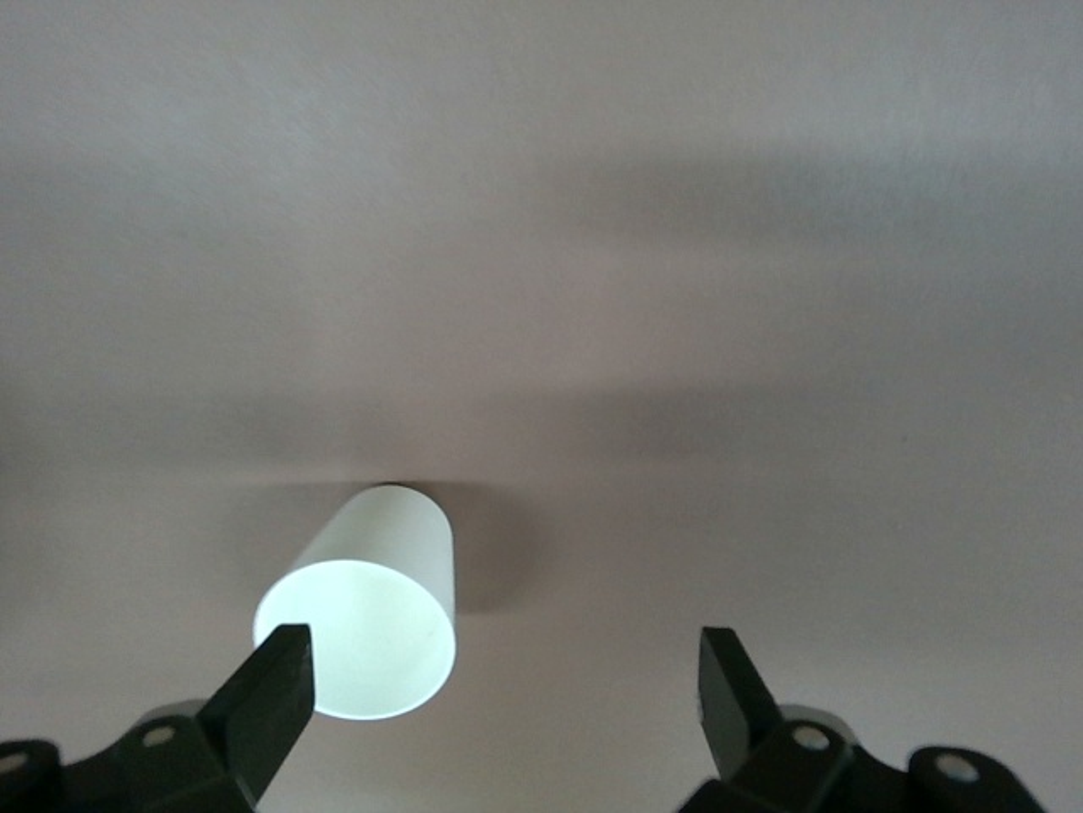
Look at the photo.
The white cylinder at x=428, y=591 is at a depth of 25.3 centimeters.
